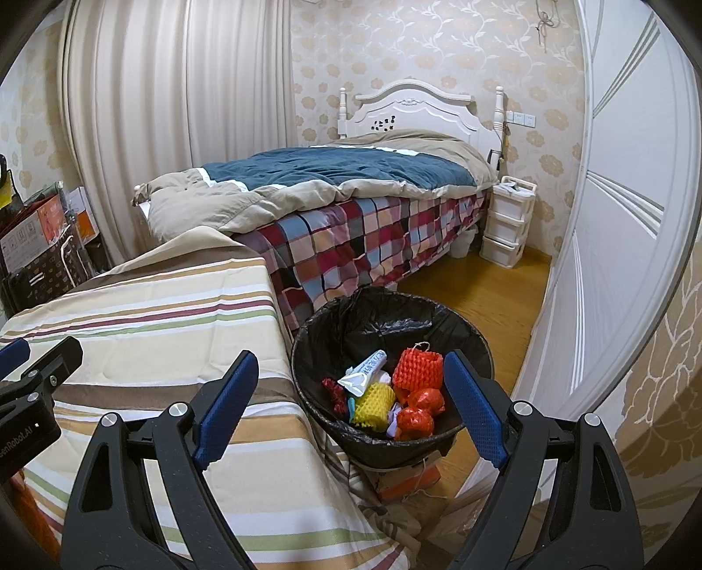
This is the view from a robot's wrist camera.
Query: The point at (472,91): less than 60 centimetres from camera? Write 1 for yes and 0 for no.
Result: 0
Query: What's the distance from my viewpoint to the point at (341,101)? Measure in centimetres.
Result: 223.8 centimetres, roughly.
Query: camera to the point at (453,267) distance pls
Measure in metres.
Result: It's roughly 1.635 metres from the lens.
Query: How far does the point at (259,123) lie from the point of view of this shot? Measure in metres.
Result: Around 1.977 metres.
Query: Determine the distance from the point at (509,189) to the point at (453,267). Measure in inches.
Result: I get 25.2 inches.
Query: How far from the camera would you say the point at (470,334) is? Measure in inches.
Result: 14.7 inches from the camera.
